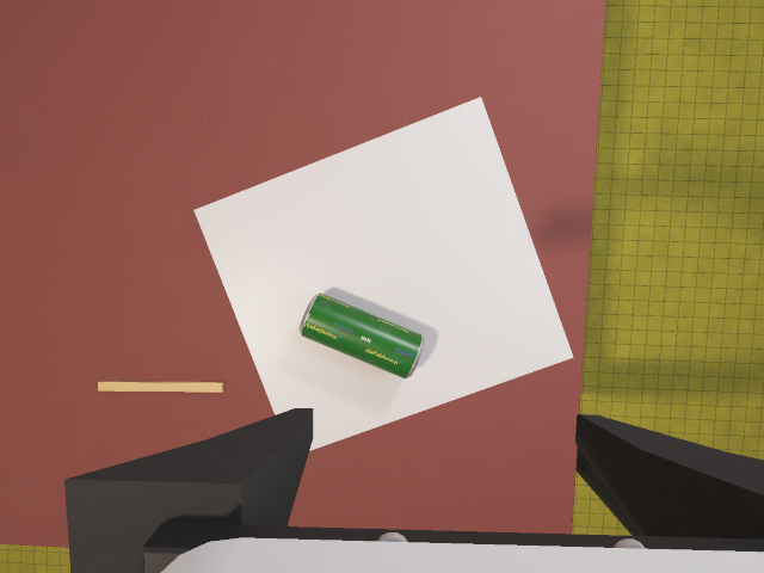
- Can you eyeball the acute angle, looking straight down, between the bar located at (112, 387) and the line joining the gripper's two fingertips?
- 1 degree.
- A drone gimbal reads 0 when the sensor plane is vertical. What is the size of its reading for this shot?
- 86 degrees.
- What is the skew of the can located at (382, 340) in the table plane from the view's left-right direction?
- 22 degrees.
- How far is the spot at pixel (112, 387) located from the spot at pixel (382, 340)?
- 34 cm.
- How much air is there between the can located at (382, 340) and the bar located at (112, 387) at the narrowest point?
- 12 cm.
